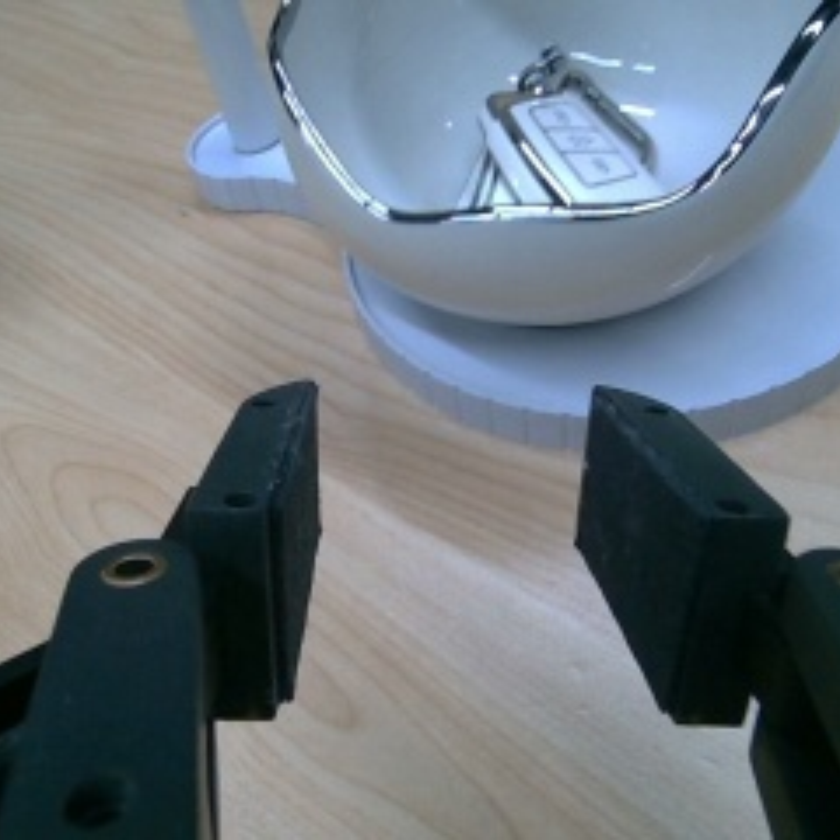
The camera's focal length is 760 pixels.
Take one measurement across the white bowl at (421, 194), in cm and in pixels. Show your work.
Real size: about 11.4 cm
Opposite edges: (292, 162), (817, 162)
Size in the image = 817 - 292 = 525 px
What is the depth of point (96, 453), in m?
0.233
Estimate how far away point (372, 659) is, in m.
0.176
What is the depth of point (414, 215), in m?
0.162
